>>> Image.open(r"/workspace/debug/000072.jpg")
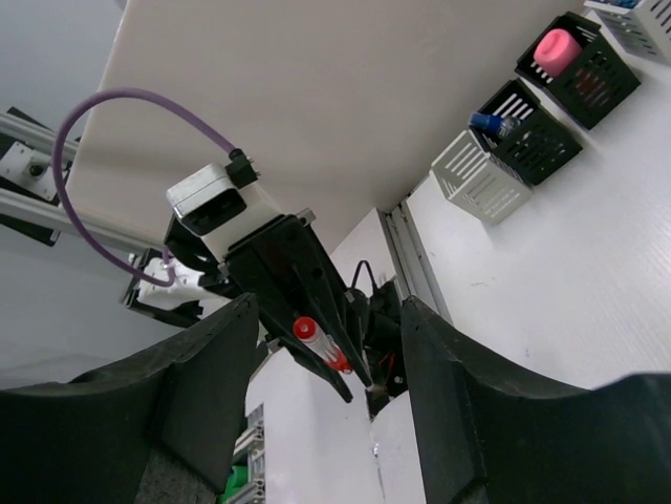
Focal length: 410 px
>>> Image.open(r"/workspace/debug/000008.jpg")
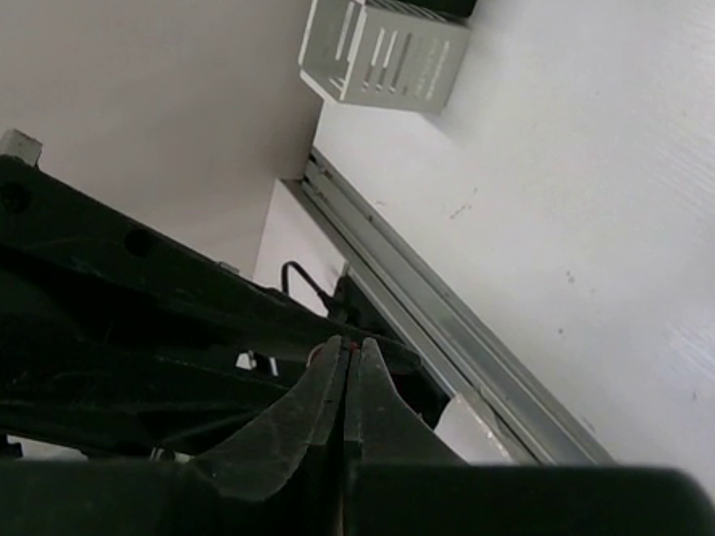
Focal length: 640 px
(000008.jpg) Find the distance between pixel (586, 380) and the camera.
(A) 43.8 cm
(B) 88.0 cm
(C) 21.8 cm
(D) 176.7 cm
A
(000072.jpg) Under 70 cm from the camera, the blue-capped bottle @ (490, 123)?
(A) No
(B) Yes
B
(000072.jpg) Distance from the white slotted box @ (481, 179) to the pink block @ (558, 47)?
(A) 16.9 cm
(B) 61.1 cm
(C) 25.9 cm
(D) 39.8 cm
A
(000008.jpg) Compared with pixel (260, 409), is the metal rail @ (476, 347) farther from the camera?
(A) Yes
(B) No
A
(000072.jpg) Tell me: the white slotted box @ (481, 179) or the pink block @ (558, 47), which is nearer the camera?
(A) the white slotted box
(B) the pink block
B
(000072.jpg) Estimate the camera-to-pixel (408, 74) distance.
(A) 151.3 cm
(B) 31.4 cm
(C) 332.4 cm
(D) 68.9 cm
D
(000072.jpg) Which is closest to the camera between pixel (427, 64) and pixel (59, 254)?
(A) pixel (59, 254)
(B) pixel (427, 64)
B
